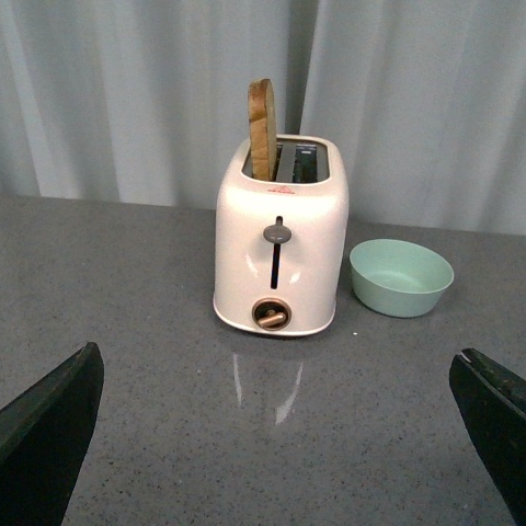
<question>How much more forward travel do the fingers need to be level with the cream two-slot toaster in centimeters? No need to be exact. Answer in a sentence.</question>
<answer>Along where the gripper points, the separation between its tips and the cream two-slot toaster is 26 cm.</answer>
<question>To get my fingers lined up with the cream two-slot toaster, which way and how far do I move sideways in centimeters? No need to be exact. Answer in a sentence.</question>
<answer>The arm's lateral step to align the jaws with the cream two-slot toaster is 3 cm right.</answer>
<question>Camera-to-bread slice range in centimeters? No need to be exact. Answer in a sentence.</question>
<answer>Relative to the camera, the bread slice sits at a depth of 41 cm.</answer>
